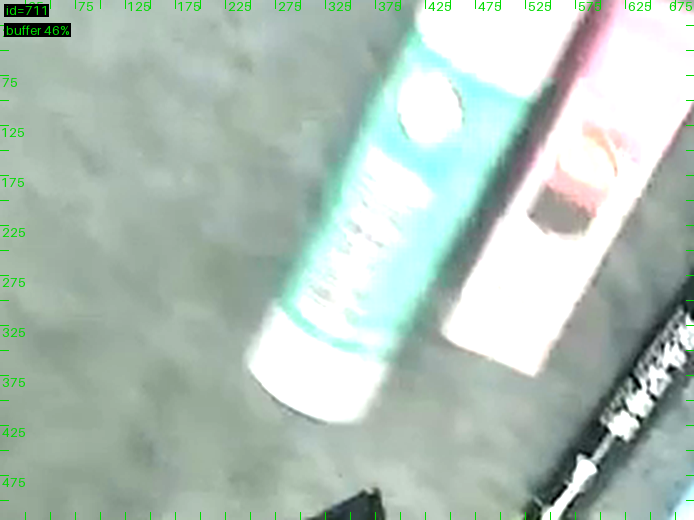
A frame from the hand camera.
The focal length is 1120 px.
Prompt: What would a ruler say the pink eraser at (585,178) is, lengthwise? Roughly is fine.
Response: About 6 cm.

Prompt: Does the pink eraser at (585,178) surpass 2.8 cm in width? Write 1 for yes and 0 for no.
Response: 0

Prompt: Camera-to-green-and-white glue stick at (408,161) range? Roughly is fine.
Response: About 16 cm.

